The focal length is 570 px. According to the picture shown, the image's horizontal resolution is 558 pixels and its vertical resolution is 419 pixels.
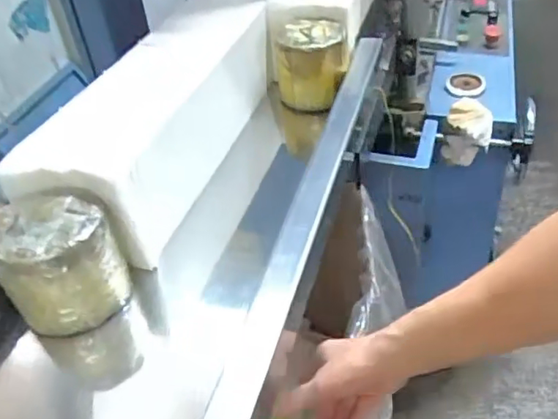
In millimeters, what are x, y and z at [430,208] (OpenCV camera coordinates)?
(307, -3, 1120)

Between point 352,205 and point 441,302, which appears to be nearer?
point 441,302

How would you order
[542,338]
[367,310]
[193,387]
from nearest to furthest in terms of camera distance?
[542,338]
[367,310]
[193,387]

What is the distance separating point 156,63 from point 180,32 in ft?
0.20

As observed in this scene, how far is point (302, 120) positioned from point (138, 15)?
386 millimetres

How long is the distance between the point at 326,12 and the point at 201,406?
155.4cm

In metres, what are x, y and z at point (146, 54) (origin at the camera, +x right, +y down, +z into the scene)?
(-0.154, -0.185, 0.705)

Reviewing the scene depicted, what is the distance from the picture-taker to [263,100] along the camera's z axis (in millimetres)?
821

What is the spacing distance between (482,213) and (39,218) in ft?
2.94

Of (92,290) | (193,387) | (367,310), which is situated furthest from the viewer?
(193,387)

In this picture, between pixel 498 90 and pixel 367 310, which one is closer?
pixel 367 310

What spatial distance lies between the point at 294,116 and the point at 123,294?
0.35 metres

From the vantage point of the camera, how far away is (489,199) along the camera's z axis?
44.40 inches

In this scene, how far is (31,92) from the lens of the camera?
1612 mm

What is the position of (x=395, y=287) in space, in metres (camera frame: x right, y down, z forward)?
(0.174, 0.115, 0.826)

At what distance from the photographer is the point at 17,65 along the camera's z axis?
1593 millimetres

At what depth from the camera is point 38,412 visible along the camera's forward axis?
1778 mm

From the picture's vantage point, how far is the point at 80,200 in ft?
1.70

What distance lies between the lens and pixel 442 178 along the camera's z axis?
107.9 centimetres

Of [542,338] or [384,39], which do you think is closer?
[542,338]

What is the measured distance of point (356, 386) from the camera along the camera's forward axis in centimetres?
51.0

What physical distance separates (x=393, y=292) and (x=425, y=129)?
1.181 ft

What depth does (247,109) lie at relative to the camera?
78.9cm
